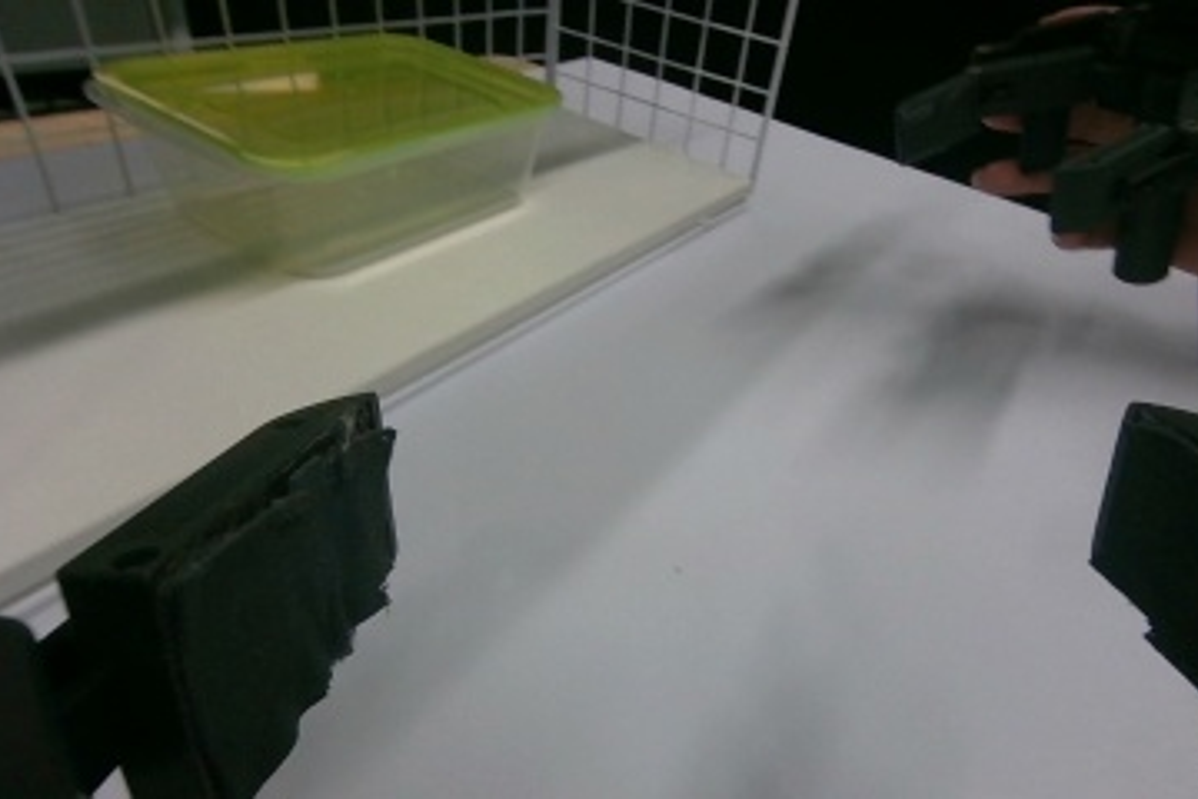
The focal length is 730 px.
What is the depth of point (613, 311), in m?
0.310
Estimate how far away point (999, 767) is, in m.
0.174
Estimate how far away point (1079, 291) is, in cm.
41.6
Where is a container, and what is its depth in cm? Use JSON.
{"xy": [341, 144], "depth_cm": 23.9}
